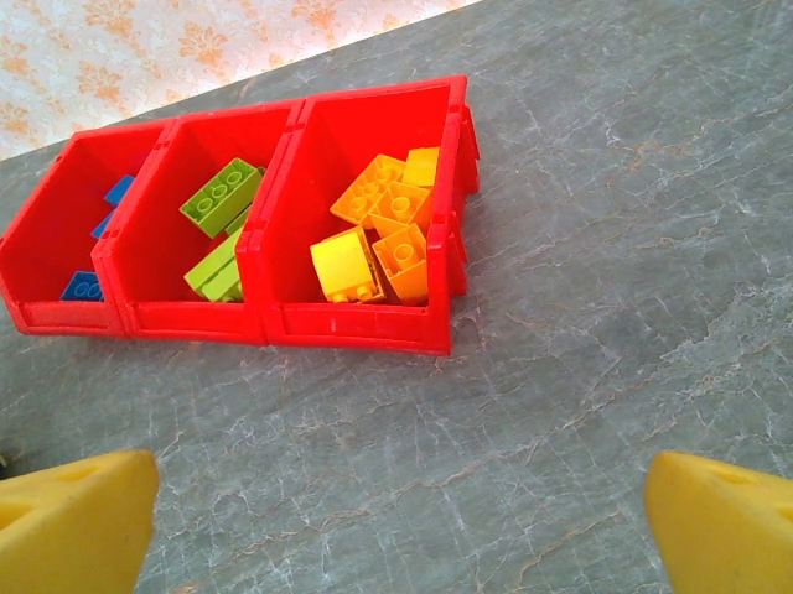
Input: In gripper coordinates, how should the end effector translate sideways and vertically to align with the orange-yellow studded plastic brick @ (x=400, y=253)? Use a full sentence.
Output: To center the orange-yellow studded plastic brick @ (x=400, y=253) on the tool axis, the gripper moves 0.1 cm to the left and 3.9 cm down.
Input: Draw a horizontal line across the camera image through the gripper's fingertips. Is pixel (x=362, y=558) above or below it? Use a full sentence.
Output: In the camera image, pixel (x=362, y=558) is below the gripper's fingertips.
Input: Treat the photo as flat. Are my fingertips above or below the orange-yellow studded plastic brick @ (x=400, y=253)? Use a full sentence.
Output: In the photo, the fingertips are below the orange-yellow studded plastic brick @ (x=400, y=253).
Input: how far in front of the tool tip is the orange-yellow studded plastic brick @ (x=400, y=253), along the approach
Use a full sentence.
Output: The gripper's remaining advance to be level with the orange-yellow studded plastic brick @ (x=400, y=253) is 21.9 cm.
